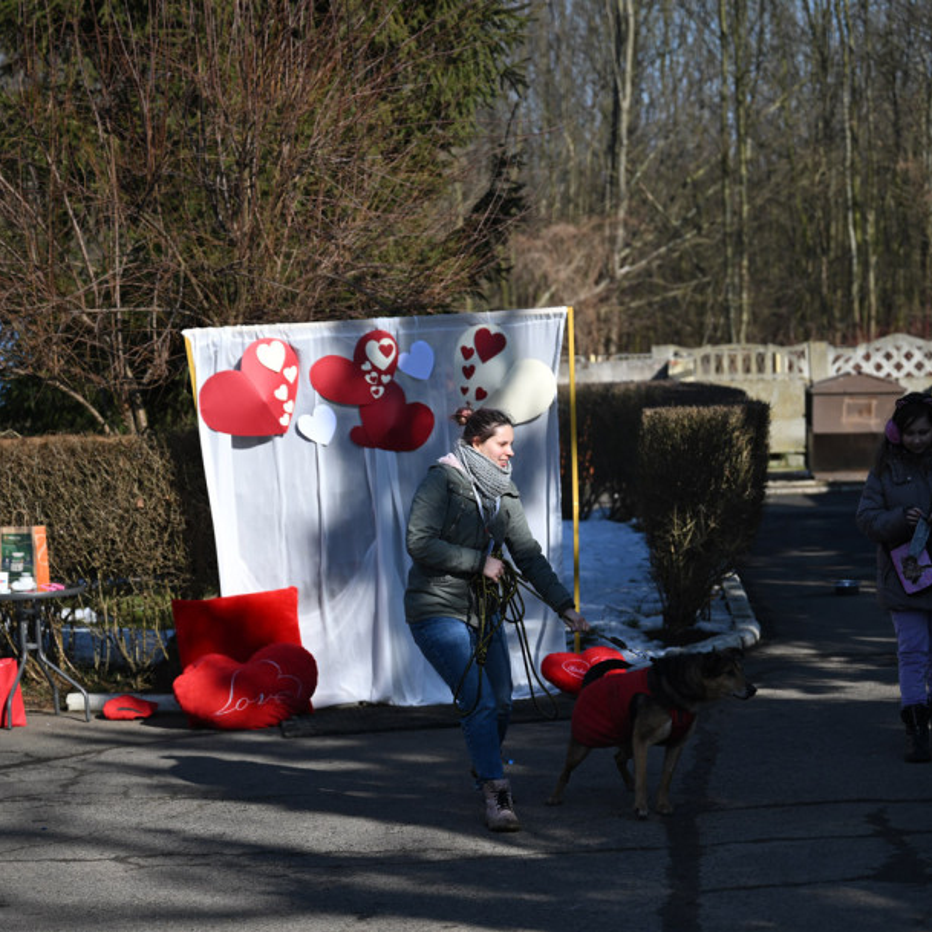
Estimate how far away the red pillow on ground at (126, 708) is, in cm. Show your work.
Endpoints: (102, 707), (157, 707)
Real span: about 35.0 cm
Apparent span = 157 - 102 = 55 px
Focal length: about 1610 px
Distance = focal length * real span / apparent span = 1610 * 35.0 / 55 = 1024.5 cm
